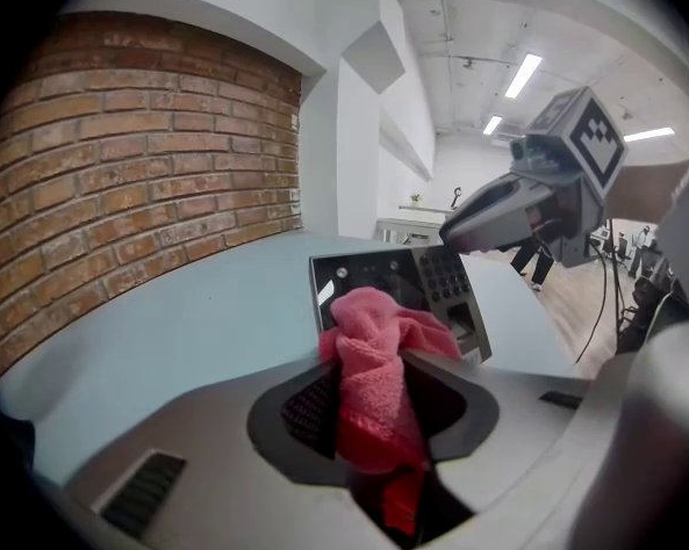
Input: Need the closer of point x=510, y=305 and point x=439, y=263 to the camera. Answer in a sentence.
Output: Point x=439, y=263 is the nearer one.
Input: Between point x=406, y=334 and point x=456, y=176, how much farther out is the latter in centimeters? Tell me briefly.
Output: Around 364.1 cm deeper.
Input: Could you tell me how far apart point x=439, y=263 and point x=406, y=334 really are in centimeters? Tell me briefly.
Output: Estimated: 8.0 cm.
Input: How far is point x=323, y=277 from me, looking through this camera in centimeters? Tell me briefly.
Output: Estimated at 12.7 cm.
